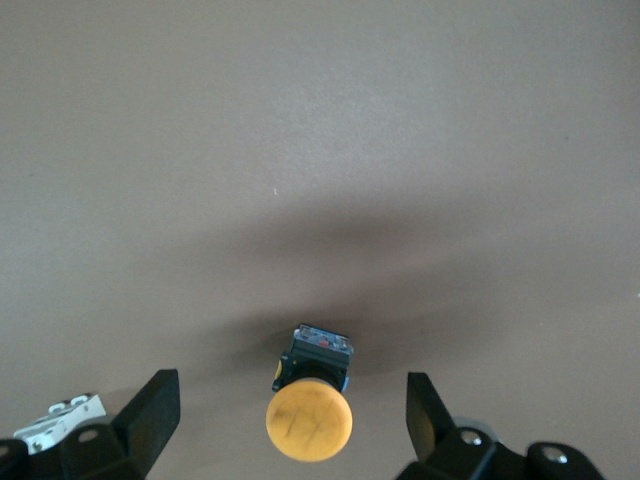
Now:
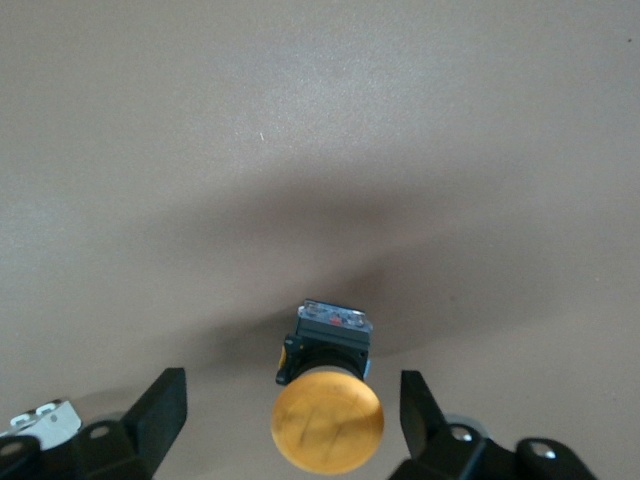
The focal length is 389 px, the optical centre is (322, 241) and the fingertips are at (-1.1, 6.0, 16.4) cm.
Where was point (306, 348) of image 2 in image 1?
[298, 363]
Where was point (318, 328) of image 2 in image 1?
[309, 348]
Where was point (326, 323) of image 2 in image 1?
[315, 345]
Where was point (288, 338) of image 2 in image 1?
[284, 354]
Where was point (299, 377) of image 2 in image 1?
[289, 384]
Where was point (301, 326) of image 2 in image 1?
[295, 345]
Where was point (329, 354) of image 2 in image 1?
[315, 369]
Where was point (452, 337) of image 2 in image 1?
[420, 361]
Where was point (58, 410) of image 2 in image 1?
[89, 402]
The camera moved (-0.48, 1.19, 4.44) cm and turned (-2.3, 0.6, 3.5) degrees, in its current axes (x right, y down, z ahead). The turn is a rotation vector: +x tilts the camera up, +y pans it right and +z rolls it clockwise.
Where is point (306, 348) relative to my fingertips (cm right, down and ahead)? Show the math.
Match in image 1: (298, 363)
Lens distortion: small
With the camera's turn undone = (298, 363) rotated by (2.3, -0.6, -3.5) degrees = (301, 347)
Parallax in x = 301 - 306 = -5 px, too small to triangulate
Depth by eye: about 16.5 cm
Right of the camera = (x - centre x) * depth / focal length = (306 - 322) * 16.5 / 389 = -0.7 cm
Down from the camera = (y - centre y) * depth / focal length = (348 - 241) * 16.5 / 389 = 4.5 cm
From the fingertips = (right, down, depth) - fingertips = (-0.7, 4.5, 16.5) - (-1.1, 6.0, 16.4) = (0.4, -1.5, 0.1) cm
If I closed now, would that point be between the fingertips? maybe
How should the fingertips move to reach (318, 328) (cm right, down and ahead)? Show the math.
Match in image 1: (309, 348)
Lens distortion: small
With the camera's turn undone = (309, 348) rotated by (2.3, -0.6, -3.5) degrees = (311, 332)
Parallax in x = 311 - 318 = -7 px, too small to triangulate
Depth by eye: about 17.4 cm
Right of the camera = (x - centre x) * depth / focal length = (318 - 322) * 17.4 / 389 = -0.2 cm
Down from the camera = (y - centre y) * depth / focal length = (328 - 241) * 17.4 / 389 = 3.9 cm
From the fingertips = (right, down, depth) - fingertips = (-0.2, 3.9, 17.4) - (-1.1, 6.0, 16.4) = (0.9, -2.1, 1.0) cm
If I closed now, would that point be between the fingertips? no
